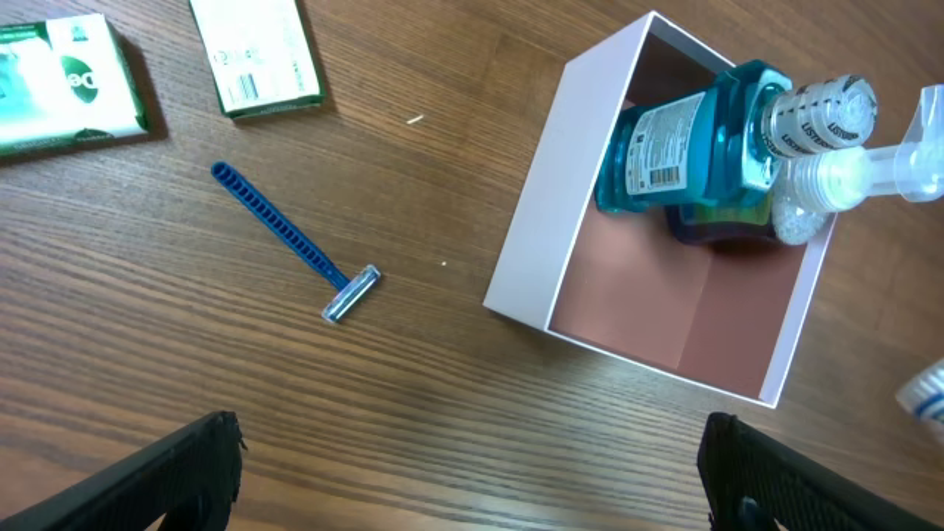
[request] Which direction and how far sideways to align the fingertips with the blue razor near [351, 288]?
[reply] Lining my fingers up with the blue razor near [351, 288] takes a sideways move of 0.075 m to the left.
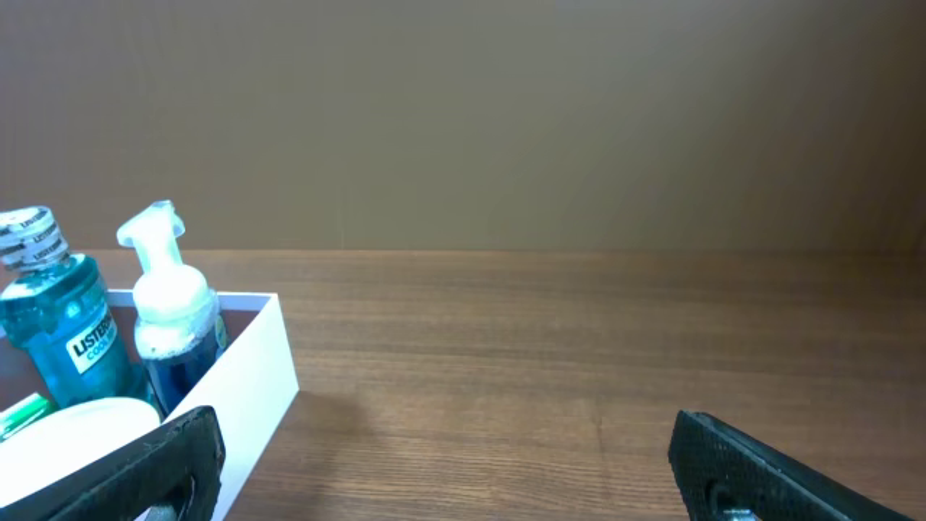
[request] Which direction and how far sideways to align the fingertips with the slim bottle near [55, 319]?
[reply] Lining my fingers up with the slim bottle near [55, 319] takes a sideways move of 0.251 m to the left.
